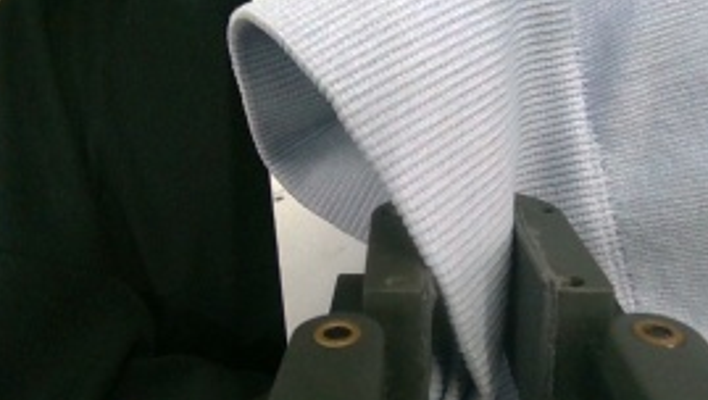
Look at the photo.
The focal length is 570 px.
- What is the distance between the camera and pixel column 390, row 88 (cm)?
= 8.2
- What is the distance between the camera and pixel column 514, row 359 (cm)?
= 8.8
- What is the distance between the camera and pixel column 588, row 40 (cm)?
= 12.0
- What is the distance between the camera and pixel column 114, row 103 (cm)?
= 28.2
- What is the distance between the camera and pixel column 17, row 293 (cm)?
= 24.0
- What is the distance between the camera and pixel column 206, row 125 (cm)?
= 28.3
